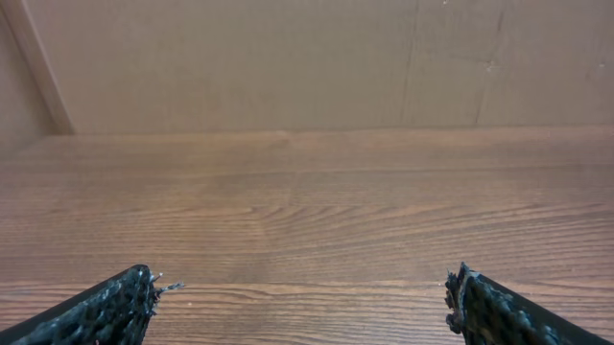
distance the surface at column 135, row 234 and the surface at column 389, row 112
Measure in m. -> 0.471 metres
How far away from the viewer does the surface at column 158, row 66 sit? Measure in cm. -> 56.8 centimetres
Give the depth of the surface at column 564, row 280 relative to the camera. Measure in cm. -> 29.2 centimetres
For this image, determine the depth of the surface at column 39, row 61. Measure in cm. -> 57.1 centimetres
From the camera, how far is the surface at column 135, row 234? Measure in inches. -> 14.4 inches
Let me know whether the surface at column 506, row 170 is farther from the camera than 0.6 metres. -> no
